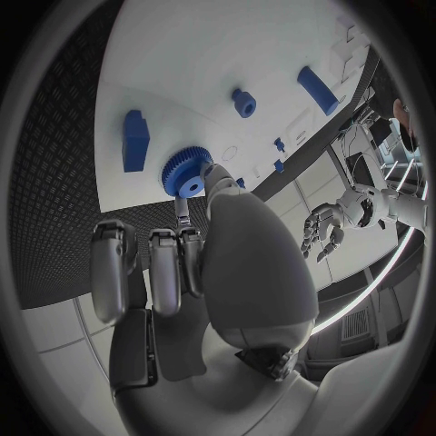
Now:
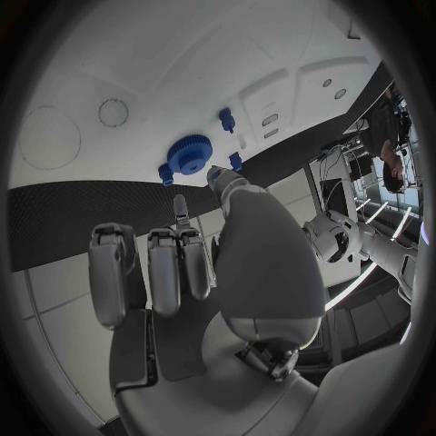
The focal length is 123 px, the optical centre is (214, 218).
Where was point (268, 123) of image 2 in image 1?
[299, 137]
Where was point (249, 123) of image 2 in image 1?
[288, 141]
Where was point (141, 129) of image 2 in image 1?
[237, 160]
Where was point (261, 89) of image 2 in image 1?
[296, 123]
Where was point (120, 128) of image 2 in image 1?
[227, 161]
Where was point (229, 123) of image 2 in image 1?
[282, 147]
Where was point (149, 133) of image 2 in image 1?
[239, 161]
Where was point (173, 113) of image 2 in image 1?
[254, 149]
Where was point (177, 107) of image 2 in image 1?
[257, 145]
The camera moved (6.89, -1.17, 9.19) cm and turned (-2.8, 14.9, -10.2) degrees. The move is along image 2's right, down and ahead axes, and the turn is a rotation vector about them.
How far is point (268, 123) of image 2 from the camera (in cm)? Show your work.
Same point in image 1: (299, 137)
Lens distortion: too large to triangulate
Depth ≈ 14.4 cm
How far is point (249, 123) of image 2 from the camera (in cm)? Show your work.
Same point in image 1: (288, 141)
Lens distortion: too large to triangulate
Depth ≈ 14.3 cm
